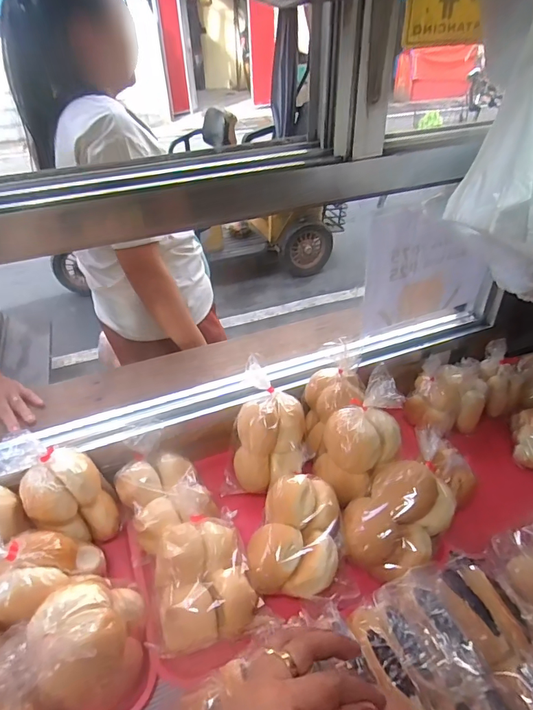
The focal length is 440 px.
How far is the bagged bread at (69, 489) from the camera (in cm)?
60.7
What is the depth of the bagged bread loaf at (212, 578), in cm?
54.4
